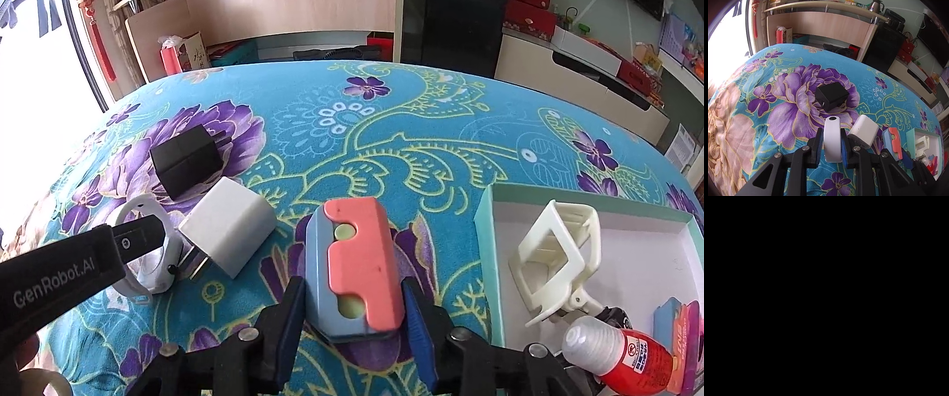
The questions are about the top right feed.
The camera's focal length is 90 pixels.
camera depth of the black charger @ (831, 95)	154 mm
the white wristband @ (832, 135) width (real)	19 mm
larger camera distance the floral blanket @ (783, 120) or the white wristband @ (832, 135)	the floral blanket
